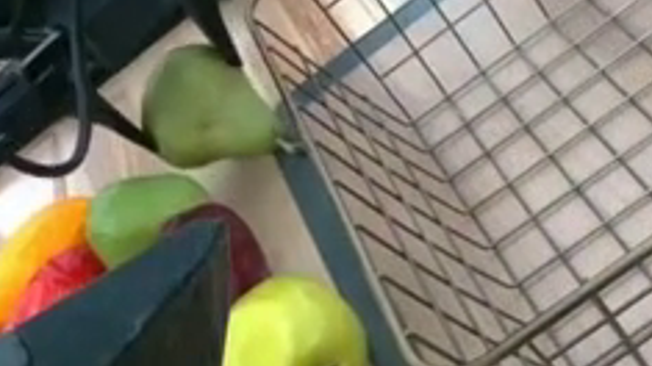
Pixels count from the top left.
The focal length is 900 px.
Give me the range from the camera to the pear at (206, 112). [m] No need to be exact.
0.55 m.
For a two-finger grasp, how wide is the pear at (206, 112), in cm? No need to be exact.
7 cm.
